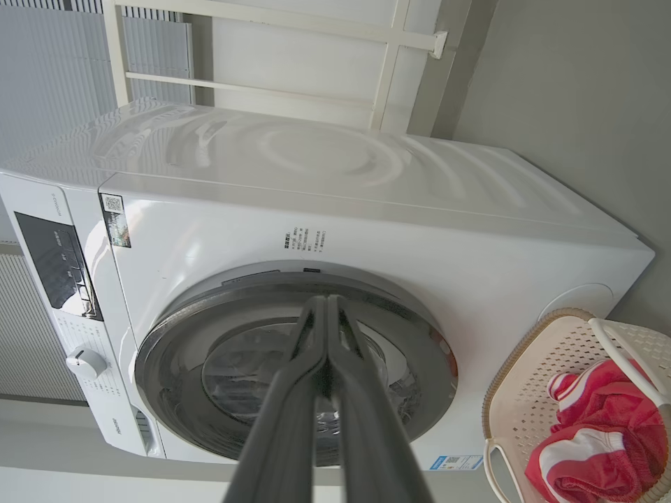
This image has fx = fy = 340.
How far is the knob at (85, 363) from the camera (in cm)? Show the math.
True size ≈ 5.4 cm
Opposite edges: (73, 351), (97, 375)
Size in the image = √((97 − 73)² + (375 − 351)²) = 34 px
Depth = focal length × true size ÷ size in the image = 340 × 5.4 ÷ 34 = 54.0 cm
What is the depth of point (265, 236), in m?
0.414
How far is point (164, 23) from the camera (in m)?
1.084
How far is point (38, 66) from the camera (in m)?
1.037
